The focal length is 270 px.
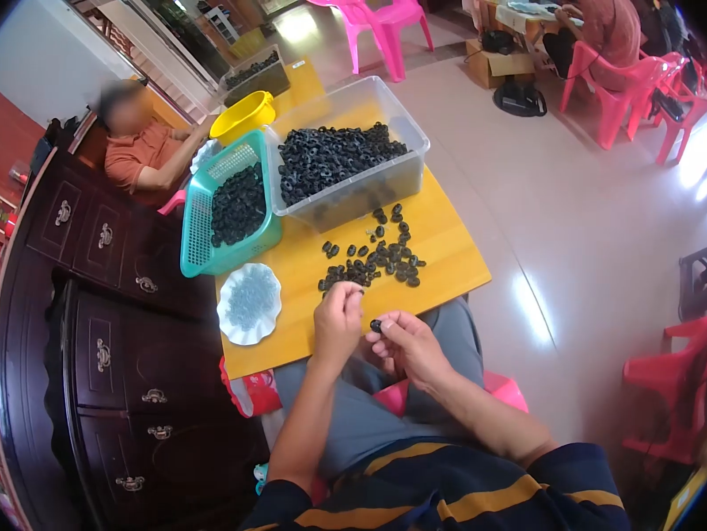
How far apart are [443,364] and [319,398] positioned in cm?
19.1

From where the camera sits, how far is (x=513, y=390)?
360mm

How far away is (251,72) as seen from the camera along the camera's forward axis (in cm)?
88.0

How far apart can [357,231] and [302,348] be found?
0.869 feet

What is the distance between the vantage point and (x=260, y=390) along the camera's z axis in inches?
34.45

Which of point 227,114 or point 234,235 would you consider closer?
point 234,235

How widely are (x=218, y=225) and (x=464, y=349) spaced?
68.8cm

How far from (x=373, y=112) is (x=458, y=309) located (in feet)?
1.809

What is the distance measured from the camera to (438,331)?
0.482m

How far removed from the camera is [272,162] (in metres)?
0.514

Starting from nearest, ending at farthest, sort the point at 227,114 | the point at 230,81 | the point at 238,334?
the point at 238,334, the point at 227,114, the point at 230,81

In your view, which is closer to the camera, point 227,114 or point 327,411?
point 327,411

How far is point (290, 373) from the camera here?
565 millimetres

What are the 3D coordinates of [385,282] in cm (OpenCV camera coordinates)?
(6.0, 3.2, 50.2)

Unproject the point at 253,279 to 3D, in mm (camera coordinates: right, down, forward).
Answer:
(-225, 31, 587)

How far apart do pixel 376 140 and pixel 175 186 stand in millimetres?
822

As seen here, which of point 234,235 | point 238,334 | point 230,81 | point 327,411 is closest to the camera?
point 327,411

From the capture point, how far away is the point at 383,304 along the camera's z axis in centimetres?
48.4

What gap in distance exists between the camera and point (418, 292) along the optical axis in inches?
18.73

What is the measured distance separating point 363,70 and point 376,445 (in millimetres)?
1996

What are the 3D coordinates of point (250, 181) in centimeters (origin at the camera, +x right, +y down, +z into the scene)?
(-29.2, -24.0, 71.0)

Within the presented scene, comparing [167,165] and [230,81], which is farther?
[230,81]

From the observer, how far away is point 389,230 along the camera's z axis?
53.3cm
